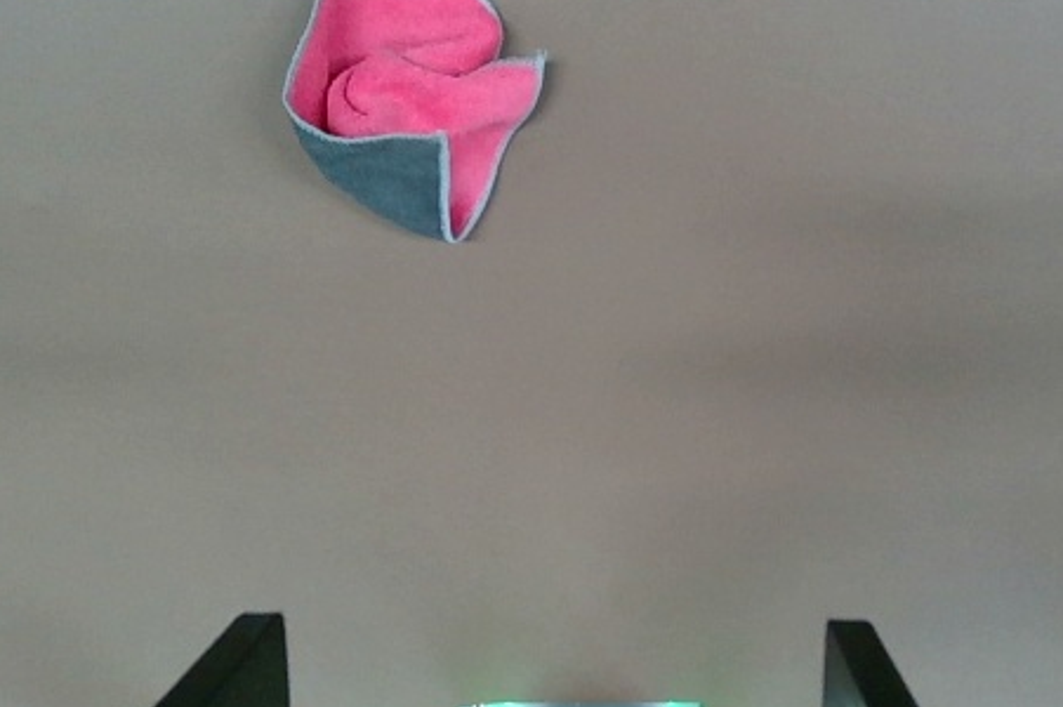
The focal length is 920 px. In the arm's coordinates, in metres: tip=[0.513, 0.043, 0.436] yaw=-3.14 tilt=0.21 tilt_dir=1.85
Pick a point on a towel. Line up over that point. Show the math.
Towel: pixel (408, 109)
Going straight down, the gripper lands at: (559, 184)
Error right in the picture ≈ -0.084 m
Error up in the picture ≈ 0.052 m
Picture right, in the arm's axes = (cos(yaw), sin(yaw)) = (cos(-3.14), sin(-3.14)) = (-1.000, -0.002)
Picture up, in the arm's axes = (-sin(yaw), cos(yaw)) = (0.002, -1.000)
Move = error right * picture right + error up * picture up = -0.084 * (-1.000, -0.002) + 0.052 * (0.002, -1.000) = (0.084, -0.052) m
New position = tip + move = (0.513, 0.043) + (0.084, -0.052) = (0.597, -0.009) m
Length of the move = sqrt(0.084^2 + (-0.052)^2) = 0.099 m
Already lined up (within 0.02 m)? 0.099 >= 0.02, so no
